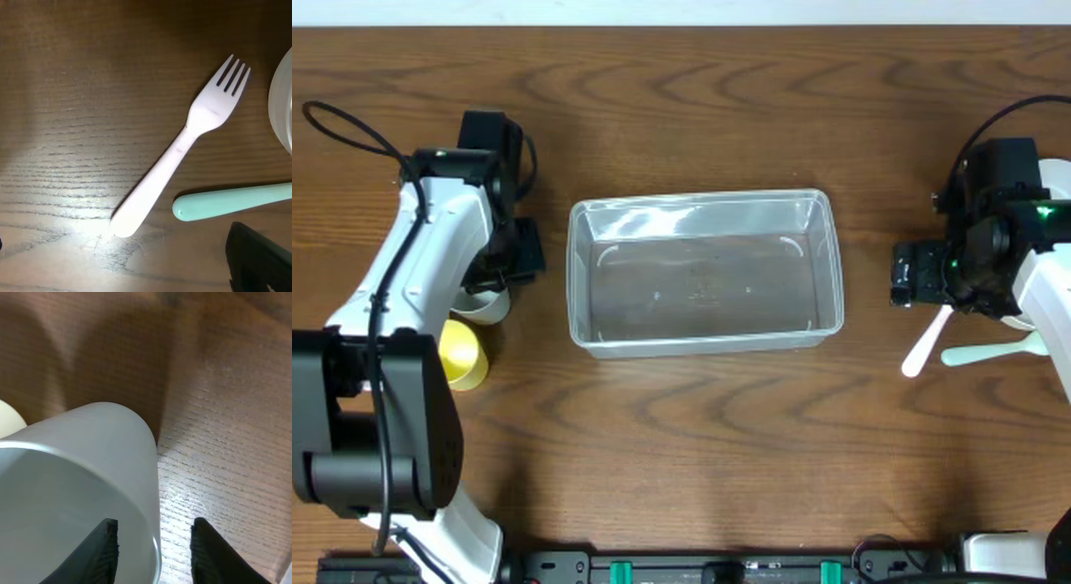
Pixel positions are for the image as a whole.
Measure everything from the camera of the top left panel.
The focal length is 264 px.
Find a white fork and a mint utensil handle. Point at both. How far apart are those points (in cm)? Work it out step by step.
White fork: at (181, 150), depth ≈ 19.5 cm
Mint utensil handle: at (241, 201), depth ≈ 20.1 cm
Difference in the image plane ≈ 6.2 cm
Depth difference = 20.1 - 19.5 = 0.6 cm
Distance = sqrt(difference in the image plane^2 + depth difference^2) = sqrt(6.2^2 + 0.6^2) = 6.2 cm
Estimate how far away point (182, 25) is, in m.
0.176
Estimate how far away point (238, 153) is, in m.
0.196
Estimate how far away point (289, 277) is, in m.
0.063
